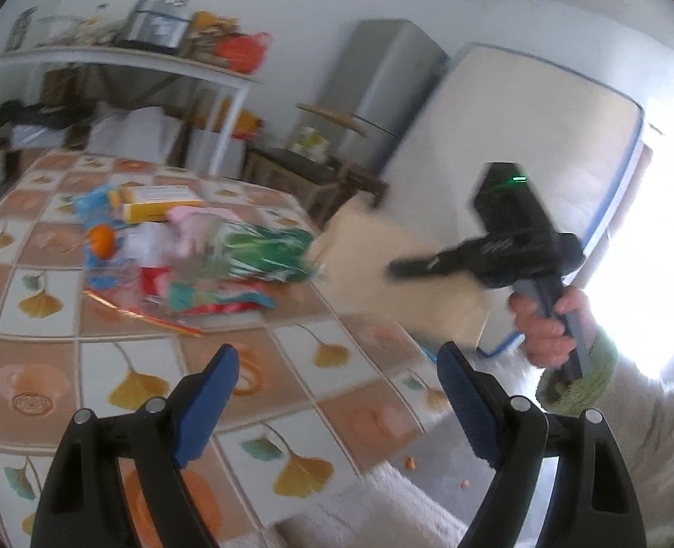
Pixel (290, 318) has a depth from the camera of 327 mm.
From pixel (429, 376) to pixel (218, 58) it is 1099 mm.
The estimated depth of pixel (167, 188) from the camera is 376 mm.
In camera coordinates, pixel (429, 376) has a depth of 340 mm.
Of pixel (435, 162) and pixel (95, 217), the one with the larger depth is pixel (435, 162).
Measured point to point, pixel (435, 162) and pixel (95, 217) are 1935 mm apart.
